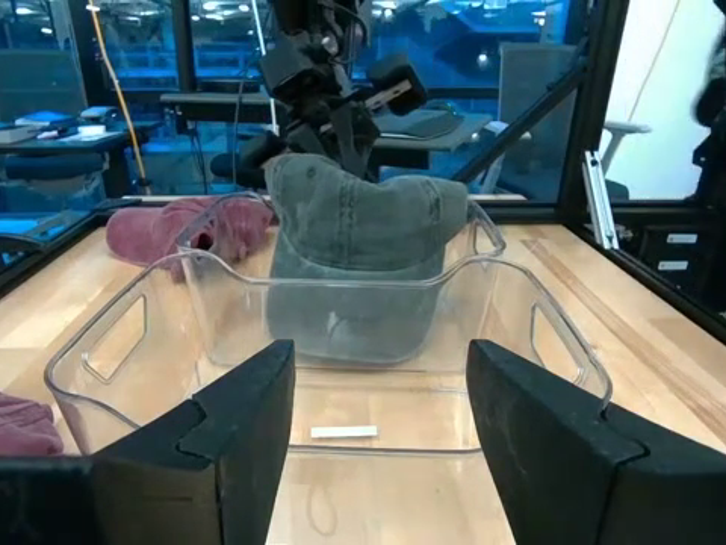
- In this picture, how far from the camera is the spot at pixel (12, 206)?
(A) 181 cm
(B) 297 cm
- (B) 297 cm
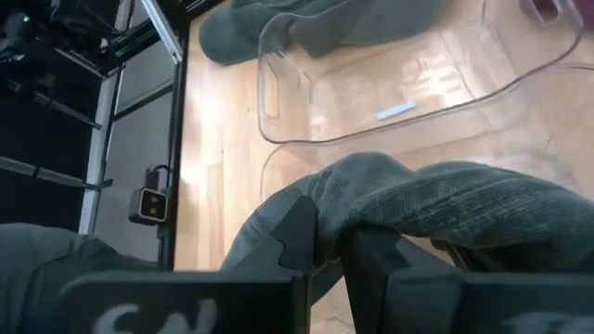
- In this picture, how far from the camera is the spot at pixel (249, 139)?
(A) 29 cm
(B) 18 cm
(C) 46 cm
- (C) 46 cm
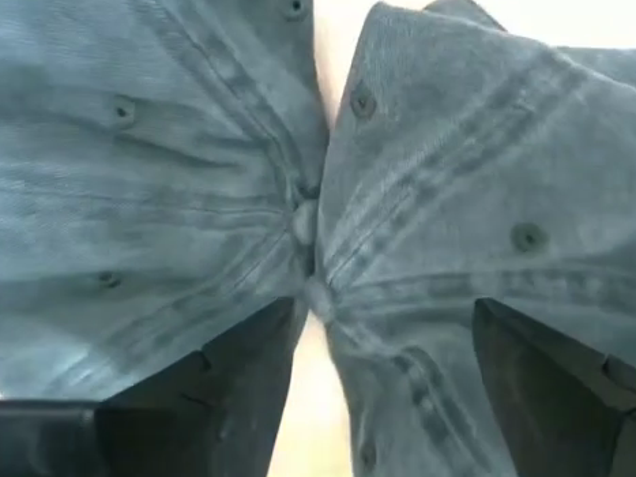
- In this picture, how far from the camera is the spot at pixel (591, 33)?
(A) 16 cm
(B) 36 cm
- (A) 16 cm
